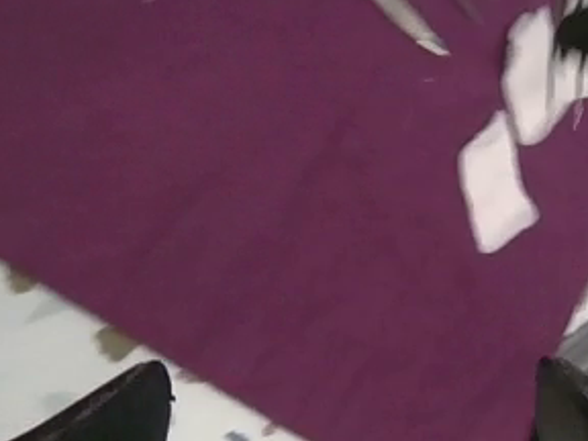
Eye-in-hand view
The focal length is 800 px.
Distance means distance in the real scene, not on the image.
**Question:** I want to know how far the spot at x=352, y=139 is from the spot at x=431, y=27. Tell me briefly.
**Answer:** 74 mm

**Question:** the spot at x=515, y=290 or the spot at x=352, y=139 nearer to camera
Tell me briefly.
**Answer:** The spot at x=352, y=139.

**Question:** Estimate the distance between the camera and the spot at x=431, y=215. Answer in a sentence.
**Answer:** It's roughly 425 mm from the lens.

**Question:** In this picture, how far from the camera is the spot at x=43, y=431? Tell me briefly.
**Answer:** Looks like 109 mm.

**Question:** How do the spot at x=260, y=370 and the spot at x=72, y=121 compare, which is closer to the camera? Tell me briefly.
**Answer:** Looks like the spot at x=72, y=121.

